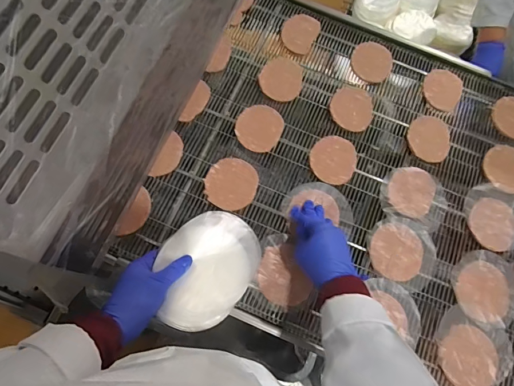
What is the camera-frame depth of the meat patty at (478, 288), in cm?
58.0
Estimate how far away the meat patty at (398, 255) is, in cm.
59.8
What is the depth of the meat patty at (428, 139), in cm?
66.8
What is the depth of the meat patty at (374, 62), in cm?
71.1
